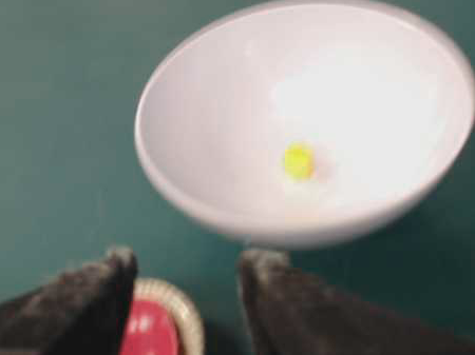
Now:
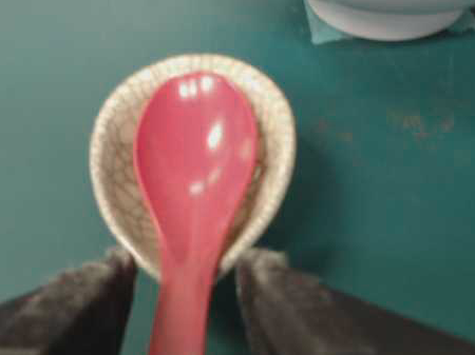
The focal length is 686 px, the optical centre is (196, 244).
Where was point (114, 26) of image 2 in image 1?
[97, 231]
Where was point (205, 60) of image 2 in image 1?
[145, 291]
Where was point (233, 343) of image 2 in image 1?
out of view
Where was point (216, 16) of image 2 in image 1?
[173, 221]
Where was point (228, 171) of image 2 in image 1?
out of view
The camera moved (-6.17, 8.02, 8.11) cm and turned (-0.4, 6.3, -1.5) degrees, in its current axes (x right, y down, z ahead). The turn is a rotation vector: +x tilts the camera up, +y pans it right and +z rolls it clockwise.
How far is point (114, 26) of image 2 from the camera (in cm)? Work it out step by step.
In image 1: (97, 231)
Lens distortion: small
Corrected for the turn = (97, 231) rotated by (0.4, -6.3, 1.5) degrees = (19, 222)
Disparity in y = 222 - 26 = 196 px
Pixels from centre = 222 - 244 = -22 px
Depth = (focal length · move down - pixels from centre · move ahead) / disparity = (686 · 8.02 - (-22) · 8.11) / 196 = (5501.72 - (-178.42)) / 196 = 5680.14 / 196 = 29.0 cm
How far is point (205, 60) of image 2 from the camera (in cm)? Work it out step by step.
In image 1: (145, 291)
Lens distortion: small
Corrected for the turn = (145, 291) rotated by (0.4, -6.3, 1.5) degrees = (67, 284)
Disparity in y = 284 - 60 = 224 px
Pixels from centre = 284 - 244 = 40 px
Depth = (focal length · move down - pixels from centre · move ahead) / disparity = (686 · 8.02 - 40 · 8.11) / 224 = (5501.72 - 324.4) / 224 = 5177.32 / 224 = 23.1 cm
